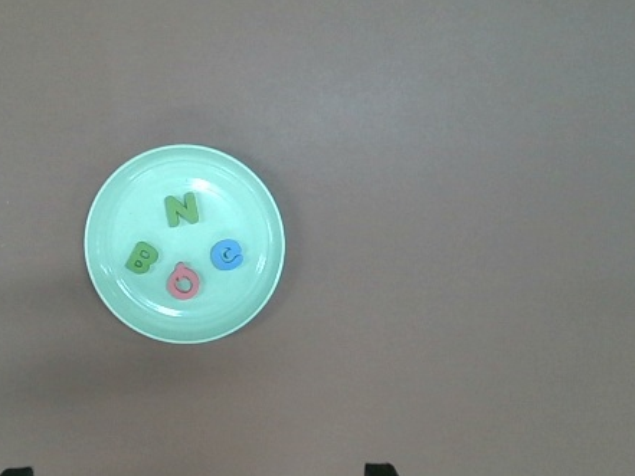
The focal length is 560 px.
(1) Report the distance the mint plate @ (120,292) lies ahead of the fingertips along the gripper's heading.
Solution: Approximately 407 millimetres.
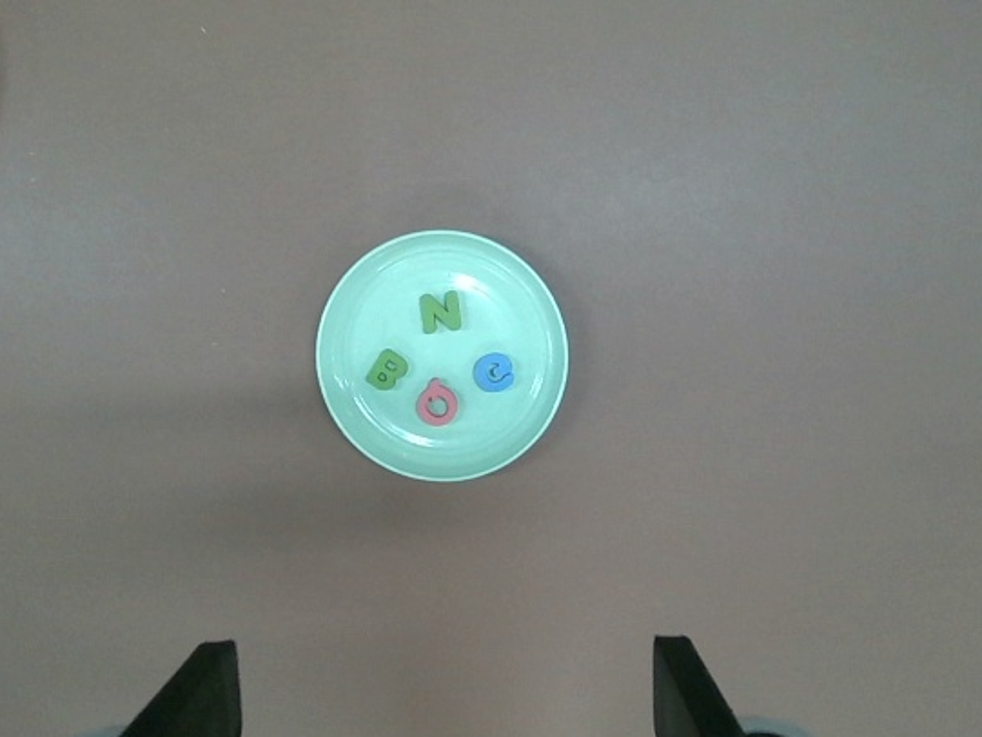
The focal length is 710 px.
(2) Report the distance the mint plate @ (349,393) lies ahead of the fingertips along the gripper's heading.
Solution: Approximately 410 millimetres.
